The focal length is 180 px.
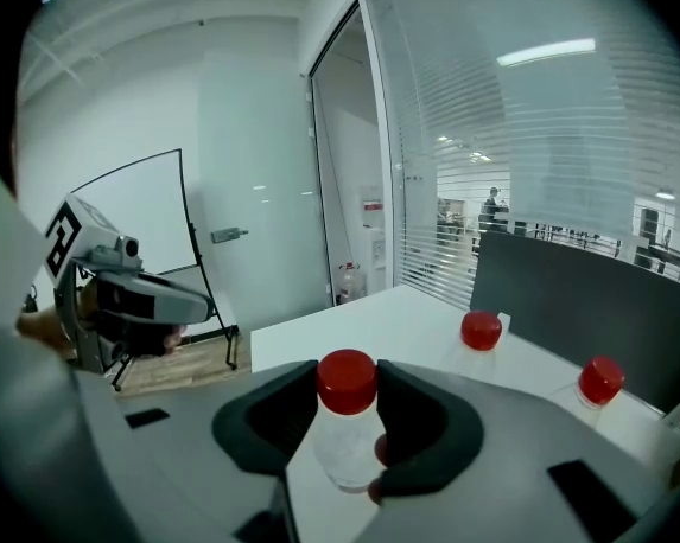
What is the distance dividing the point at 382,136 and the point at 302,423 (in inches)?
33.69

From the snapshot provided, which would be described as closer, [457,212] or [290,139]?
[457,212]

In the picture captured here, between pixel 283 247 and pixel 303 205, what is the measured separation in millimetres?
385

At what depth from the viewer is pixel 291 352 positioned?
1.352 feet

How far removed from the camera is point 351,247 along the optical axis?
78.14 inches

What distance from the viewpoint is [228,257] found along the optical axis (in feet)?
3.687

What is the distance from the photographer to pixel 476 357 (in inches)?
4.48

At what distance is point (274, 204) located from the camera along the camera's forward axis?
1278 millimetres

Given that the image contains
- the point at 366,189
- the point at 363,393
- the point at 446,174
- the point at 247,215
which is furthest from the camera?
the point at 366,189

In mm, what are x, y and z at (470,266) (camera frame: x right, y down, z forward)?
(390, -16, 462)

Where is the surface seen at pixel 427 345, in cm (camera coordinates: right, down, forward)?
(20.7, 17.6, 37.9)

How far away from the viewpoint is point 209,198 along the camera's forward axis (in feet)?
3.169

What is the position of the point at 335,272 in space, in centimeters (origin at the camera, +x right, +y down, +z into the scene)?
(-5.2, 0.6, 194.1)

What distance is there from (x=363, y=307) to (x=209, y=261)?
1356 millimetres

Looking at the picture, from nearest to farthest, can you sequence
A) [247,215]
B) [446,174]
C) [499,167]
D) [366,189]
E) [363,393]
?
[363,393] → [499,167] → [446,174] → [247,215] → [366,189]

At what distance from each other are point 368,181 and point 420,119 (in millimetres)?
1474

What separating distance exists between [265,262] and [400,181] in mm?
1081

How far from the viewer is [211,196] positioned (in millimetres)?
972

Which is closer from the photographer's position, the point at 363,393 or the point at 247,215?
the point at 363,393

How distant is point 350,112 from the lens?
1.612 metres

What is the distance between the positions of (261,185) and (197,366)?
1.589 m

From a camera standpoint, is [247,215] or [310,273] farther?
[310,273]

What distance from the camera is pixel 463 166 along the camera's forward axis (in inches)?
16.61
